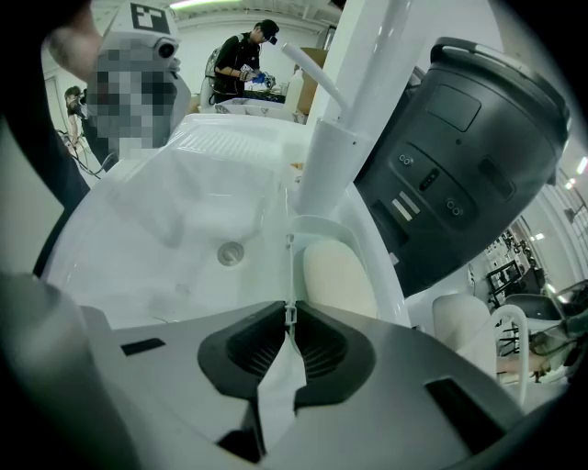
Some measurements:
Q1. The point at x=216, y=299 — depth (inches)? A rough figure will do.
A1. approx. 9 in

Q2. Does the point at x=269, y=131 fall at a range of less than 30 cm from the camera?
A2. nope

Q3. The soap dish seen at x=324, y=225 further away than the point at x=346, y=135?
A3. yep

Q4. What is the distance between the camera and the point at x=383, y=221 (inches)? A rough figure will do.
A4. approx. 20 in

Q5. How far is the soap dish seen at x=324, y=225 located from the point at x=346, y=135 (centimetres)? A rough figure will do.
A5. approx. 9 cm

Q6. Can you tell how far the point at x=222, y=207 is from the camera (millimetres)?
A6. approx. 344 mm

